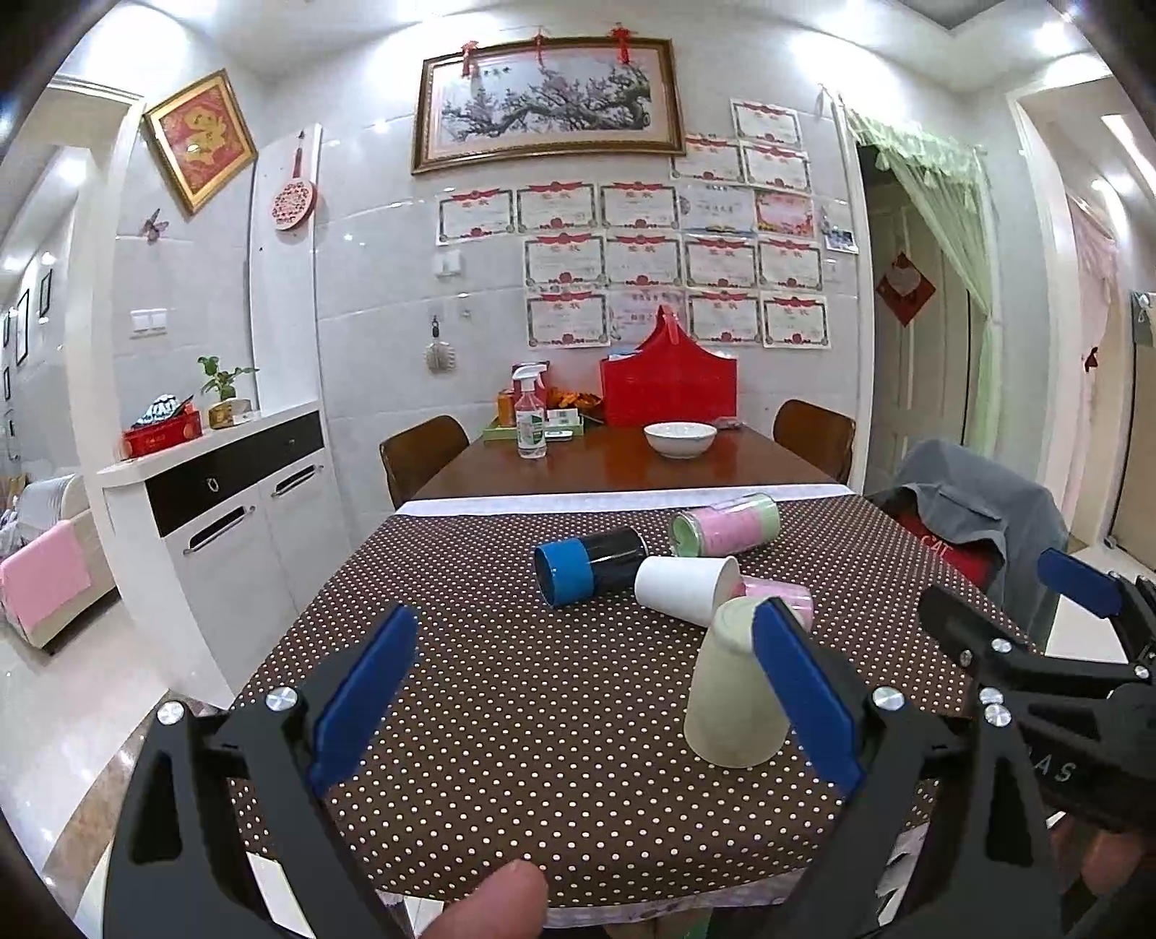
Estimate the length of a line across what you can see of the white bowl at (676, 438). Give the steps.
Physical span ≈ 14.8 cm
Edges: (647, 440), (713, 440)
Span in the image = 713 − 647 = 66 px
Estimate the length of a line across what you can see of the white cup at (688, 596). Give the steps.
Physical span ≈ 6.0 cm
Edges: (688, 557), (688, 621)
Span in the image = 621 − 557 = 64 px
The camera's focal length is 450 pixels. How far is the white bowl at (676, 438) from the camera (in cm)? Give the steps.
Distance from the camera = focal length × physical span / span in the image = 450 × 14.8 / 66 = 100.9 cm
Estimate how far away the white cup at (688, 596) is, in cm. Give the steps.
Distance from the camera = focal length × physical span / span in the image = 450 × 6.0 / 64 = 42.2 cm
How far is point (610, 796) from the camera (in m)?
0.236
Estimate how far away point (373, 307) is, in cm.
141.3
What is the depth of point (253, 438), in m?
1.111
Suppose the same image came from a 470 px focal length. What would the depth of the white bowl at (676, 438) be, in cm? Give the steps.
Distance from the camera = focal length × physical span / span in the image = 470 × 14.8 / 66 = 105.4 cm
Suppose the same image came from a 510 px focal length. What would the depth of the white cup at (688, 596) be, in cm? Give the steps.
Distance from the camera = focal length × physical span / span in the image = 510 × 6.0 / 64 = 47.8 cm
